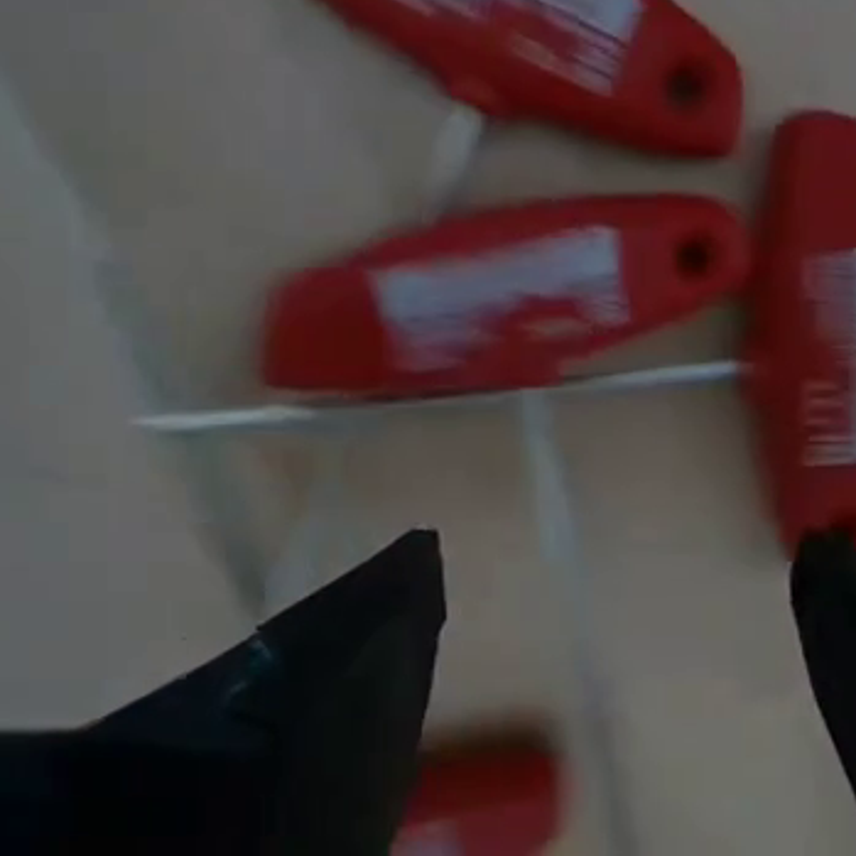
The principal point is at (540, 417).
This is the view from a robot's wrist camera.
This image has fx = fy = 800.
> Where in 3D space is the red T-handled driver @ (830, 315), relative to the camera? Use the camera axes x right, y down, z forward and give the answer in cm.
(4.2, -1.5, 11.6)
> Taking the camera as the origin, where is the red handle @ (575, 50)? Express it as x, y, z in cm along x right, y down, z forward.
(0.5, -5.1, 10.9)
